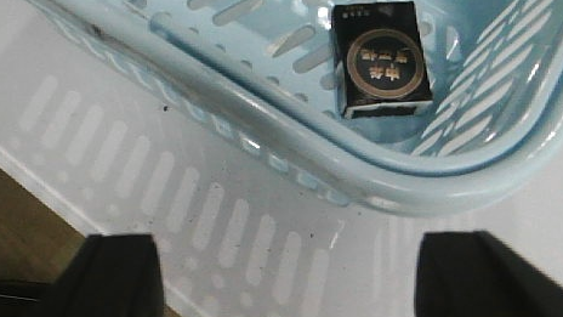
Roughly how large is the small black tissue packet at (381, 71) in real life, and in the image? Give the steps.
Real size ≈ 7.6 cm
Edges: (375, 3), (386, 114)
Apparent size = √((386 − 375)² + (114 − 3)²) = 112 px
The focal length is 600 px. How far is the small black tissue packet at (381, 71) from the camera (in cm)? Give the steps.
Depth = focal length × real size ÷ apparent size = 600 × 7.6 ÷ 112 = 40.7 cm
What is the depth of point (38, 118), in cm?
39.3
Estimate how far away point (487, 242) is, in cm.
10.4
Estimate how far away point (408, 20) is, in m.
0.392
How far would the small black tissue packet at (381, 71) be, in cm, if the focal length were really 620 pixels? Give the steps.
Depth = focal length × real size ÷ apparent size = 620 × 7.6 ÷ 112 = 42.1 cm
